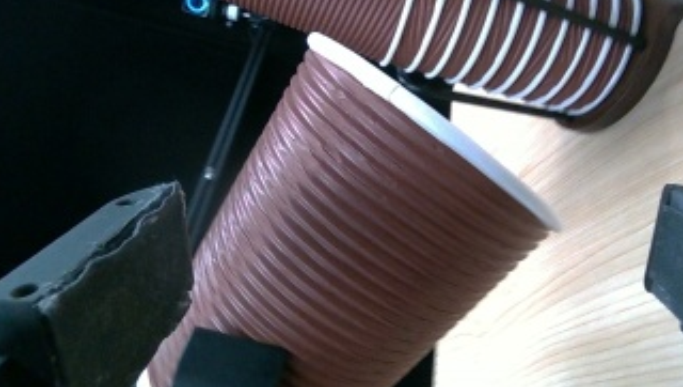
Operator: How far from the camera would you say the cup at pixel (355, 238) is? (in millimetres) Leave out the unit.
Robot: 105
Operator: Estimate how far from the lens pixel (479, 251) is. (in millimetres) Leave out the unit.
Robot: 105
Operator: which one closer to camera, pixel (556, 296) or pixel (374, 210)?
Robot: pixel (374, 210)
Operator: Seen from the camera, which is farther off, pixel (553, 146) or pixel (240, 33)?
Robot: pixel (240, 33)
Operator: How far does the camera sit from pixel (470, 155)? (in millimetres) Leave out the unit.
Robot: 95
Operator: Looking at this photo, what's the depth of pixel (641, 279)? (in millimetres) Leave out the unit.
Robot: 221
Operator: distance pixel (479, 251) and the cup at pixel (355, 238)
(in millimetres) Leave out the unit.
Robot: 29
